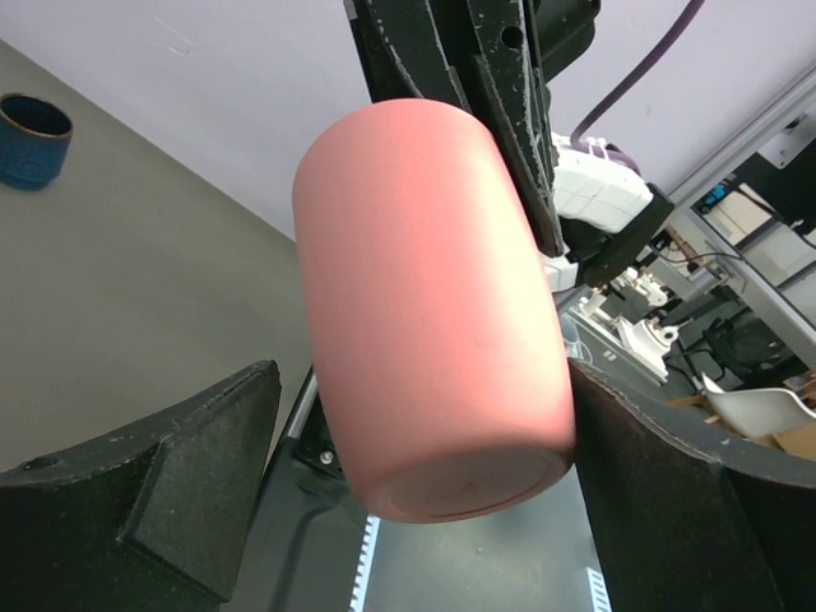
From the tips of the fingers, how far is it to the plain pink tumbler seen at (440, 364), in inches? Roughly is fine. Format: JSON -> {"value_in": 2}
